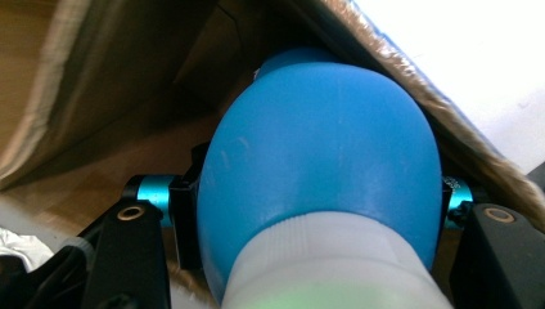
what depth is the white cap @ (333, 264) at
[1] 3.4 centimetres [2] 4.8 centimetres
[2] 4.8 centimetres

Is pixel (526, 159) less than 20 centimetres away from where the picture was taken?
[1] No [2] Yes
[1] No

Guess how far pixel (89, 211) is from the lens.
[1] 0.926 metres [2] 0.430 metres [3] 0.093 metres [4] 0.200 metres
[3] 0.093 metres

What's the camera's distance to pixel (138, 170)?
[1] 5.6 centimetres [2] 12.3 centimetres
[2] 12.3 centimetres

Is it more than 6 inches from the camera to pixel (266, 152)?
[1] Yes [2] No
[2] No

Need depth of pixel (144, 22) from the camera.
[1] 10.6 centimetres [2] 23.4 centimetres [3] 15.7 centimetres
[1] 10.6 centimetres

